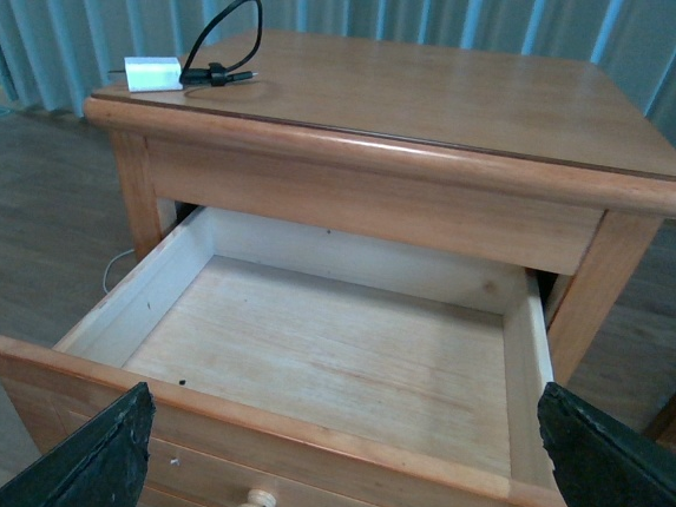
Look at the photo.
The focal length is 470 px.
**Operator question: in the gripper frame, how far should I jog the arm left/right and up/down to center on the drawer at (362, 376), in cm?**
4.7 right; 20.7 down

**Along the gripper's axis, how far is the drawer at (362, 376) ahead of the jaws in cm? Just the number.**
24.6

